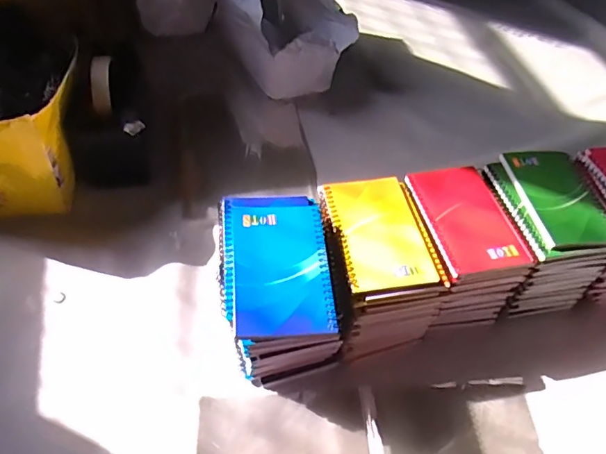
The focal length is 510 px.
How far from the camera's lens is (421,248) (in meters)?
0.483

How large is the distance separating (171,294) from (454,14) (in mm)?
767

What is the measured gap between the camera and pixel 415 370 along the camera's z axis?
521 mm

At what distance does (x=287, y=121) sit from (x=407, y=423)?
1.474 feet

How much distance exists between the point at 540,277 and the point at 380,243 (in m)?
0.174

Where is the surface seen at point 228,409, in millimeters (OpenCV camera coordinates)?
(-70, 174, 482)

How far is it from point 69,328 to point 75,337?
13 millimetres

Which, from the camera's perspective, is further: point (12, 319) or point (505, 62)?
point (505, 62)

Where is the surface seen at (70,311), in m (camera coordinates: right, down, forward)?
(-0.241, 0.088, 0.527)

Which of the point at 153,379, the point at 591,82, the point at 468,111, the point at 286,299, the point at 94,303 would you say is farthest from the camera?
the point at 591,82

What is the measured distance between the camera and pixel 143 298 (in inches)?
20.99

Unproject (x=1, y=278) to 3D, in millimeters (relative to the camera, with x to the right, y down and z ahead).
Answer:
(-326, 56, 548)

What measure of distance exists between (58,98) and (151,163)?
0.456ft

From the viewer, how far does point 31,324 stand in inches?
20.29

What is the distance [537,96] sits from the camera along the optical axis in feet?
2.672

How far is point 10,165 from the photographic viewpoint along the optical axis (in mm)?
530

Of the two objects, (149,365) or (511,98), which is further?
(511,98)

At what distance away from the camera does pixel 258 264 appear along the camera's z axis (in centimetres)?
43.4

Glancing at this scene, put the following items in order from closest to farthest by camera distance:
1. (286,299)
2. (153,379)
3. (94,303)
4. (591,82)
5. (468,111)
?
(286,299) → (153,379) → (94,303) → (468,111) → (591,82)

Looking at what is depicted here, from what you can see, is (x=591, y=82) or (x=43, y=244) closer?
(x=43, y=244)

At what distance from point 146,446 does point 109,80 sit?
0.400 meters

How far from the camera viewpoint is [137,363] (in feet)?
1.621

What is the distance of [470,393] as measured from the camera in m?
0.512
